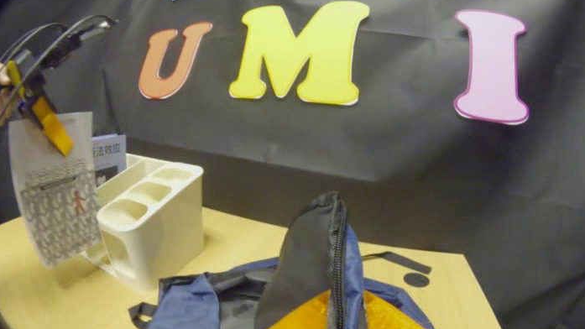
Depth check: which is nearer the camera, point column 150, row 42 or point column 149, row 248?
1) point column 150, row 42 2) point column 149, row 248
2
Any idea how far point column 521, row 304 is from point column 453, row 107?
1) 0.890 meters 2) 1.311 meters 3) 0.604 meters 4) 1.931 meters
3
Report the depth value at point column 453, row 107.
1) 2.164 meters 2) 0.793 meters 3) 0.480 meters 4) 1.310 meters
3
